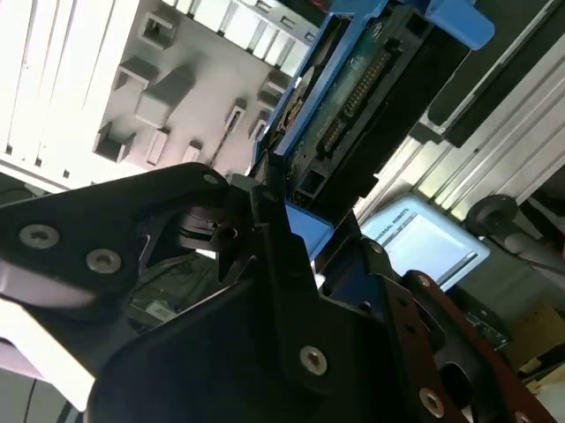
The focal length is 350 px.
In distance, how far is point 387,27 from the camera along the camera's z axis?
11.5 centimetres

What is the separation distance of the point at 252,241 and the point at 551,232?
3.187ft

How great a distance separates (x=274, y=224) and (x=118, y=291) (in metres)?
0.047

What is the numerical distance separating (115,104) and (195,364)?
18.82 inches

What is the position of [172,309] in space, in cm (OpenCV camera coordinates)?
(-57.3, 53.4, 184.1)

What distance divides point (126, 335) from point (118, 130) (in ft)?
1.553

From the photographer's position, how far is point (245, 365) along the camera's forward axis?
0.222 ft

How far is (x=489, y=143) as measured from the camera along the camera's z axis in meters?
0.517

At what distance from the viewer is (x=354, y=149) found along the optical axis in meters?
0.126

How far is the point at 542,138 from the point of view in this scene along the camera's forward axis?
516 millimetres

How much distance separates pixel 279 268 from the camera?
0.280ft

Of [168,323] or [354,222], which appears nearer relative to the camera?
[168,323]

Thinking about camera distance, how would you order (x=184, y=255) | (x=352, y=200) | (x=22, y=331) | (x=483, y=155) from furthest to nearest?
(x=483, y=155) → (x=352, y=200) → (x=184, y=255) → (x=22, y=331)

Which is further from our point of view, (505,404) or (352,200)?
(352,200)

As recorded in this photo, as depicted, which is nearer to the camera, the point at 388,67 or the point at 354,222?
the point at 388,67

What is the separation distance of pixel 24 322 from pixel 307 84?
0.517 feet

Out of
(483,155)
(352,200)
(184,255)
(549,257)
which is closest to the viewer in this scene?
(184,255)

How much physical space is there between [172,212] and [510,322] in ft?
7.814

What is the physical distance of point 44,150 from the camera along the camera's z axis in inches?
19.89

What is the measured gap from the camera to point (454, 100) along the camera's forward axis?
1.021 ft

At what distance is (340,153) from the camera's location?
0.128 m

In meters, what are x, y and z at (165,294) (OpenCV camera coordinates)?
(-0.592, 0.441, 1.785)

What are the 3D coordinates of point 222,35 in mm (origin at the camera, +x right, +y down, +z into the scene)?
(-71, -212, 426)
